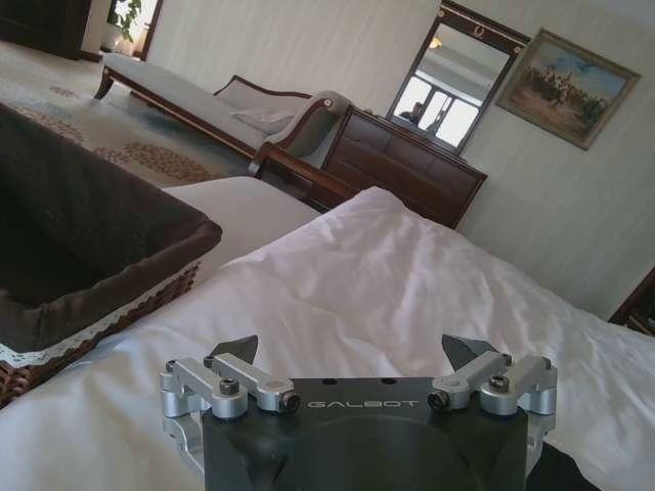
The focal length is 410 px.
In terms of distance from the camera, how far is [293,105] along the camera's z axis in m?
3.31

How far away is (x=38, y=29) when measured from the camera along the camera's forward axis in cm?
345.1

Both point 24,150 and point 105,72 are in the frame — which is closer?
point 24,150

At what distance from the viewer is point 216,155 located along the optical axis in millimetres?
3209

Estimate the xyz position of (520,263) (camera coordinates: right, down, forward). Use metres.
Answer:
(1.617, 0.108, 3.419)

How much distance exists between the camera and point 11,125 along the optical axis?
0.57 m

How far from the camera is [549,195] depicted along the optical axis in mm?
3241

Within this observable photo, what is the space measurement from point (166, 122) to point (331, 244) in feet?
10.46

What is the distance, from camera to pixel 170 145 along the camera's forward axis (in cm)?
293.7

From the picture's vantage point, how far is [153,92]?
9.872ft

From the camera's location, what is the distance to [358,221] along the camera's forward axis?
105.5 centimetres

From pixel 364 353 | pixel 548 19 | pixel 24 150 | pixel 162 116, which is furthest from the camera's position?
pixel 162 116

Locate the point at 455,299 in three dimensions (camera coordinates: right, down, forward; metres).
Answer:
(0.273, 0.105, 0.876)

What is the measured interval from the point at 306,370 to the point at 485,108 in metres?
3.27

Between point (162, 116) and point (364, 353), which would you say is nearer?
point (364, 353)

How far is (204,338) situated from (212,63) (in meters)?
3.79

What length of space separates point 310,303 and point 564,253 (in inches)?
133.58

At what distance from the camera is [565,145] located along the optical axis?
3.13m

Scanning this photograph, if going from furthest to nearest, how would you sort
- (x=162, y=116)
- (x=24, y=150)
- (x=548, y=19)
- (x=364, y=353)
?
(x=162, y=116)
(x=548, y=19)
(x=24, y=150)
(x=364, y=353)

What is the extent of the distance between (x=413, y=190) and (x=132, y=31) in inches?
148.74

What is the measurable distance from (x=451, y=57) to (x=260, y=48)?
1609 mm

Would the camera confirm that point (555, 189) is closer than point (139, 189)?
No

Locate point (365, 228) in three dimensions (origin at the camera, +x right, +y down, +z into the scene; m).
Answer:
(0.092, -0.057, 1.038)
